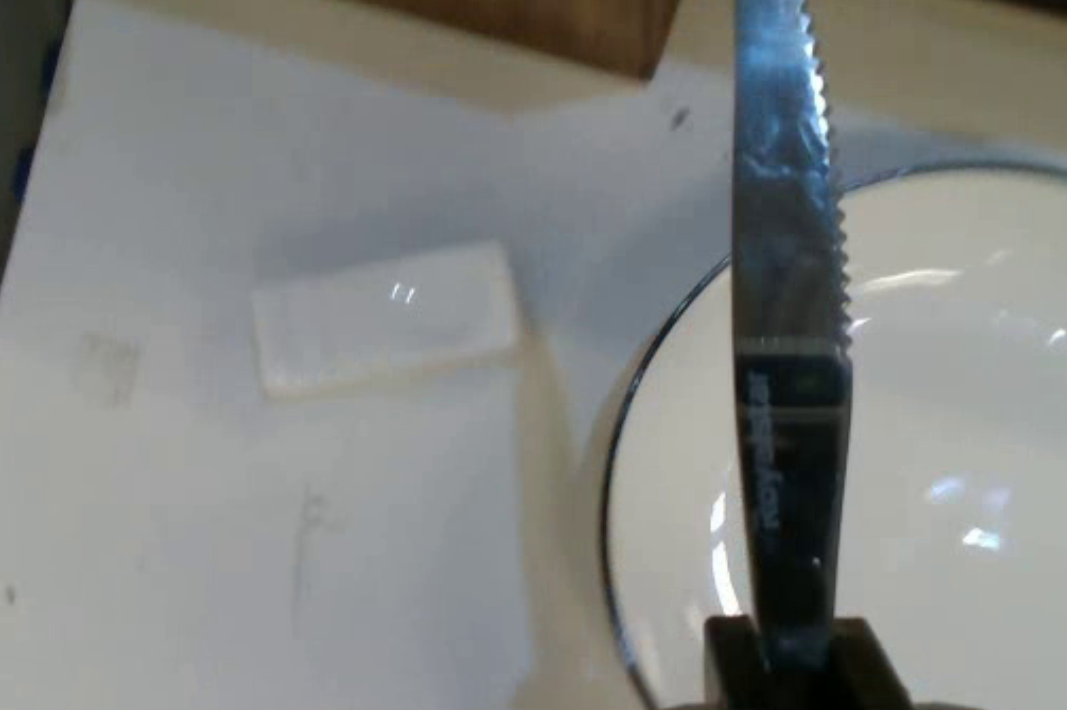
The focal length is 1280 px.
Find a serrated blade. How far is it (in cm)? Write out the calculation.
Position in the image: (792, 365)
Edges: (732, 316), (845, 312)
Size in pixels = √((845 - 732)² + (316 - 312)²) = 113 px
Physical size ≈ 1.4 cm
Depth = focal length × physical size / size in pixels = 1280 × 1.4 / 113 = 15.9 cm
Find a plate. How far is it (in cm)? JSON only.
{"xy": [1040, 518], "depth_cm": 34.5}
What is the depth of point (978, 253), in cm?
34.4
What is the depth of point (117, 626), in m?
0.37
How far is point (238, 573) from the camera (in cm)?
36.6
